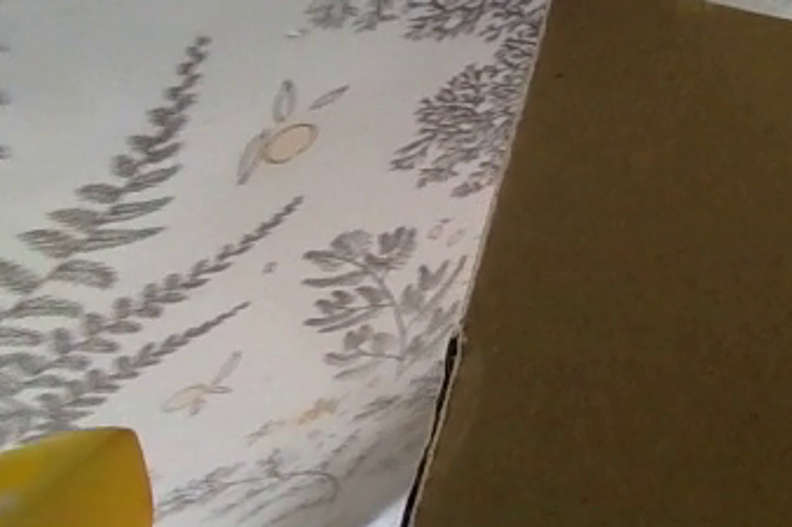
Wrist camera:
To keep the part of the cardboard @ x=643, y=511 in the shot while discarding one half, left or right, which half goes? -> Left
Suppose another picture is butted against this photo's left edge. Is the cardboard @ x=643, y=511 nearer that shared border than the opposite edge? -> No
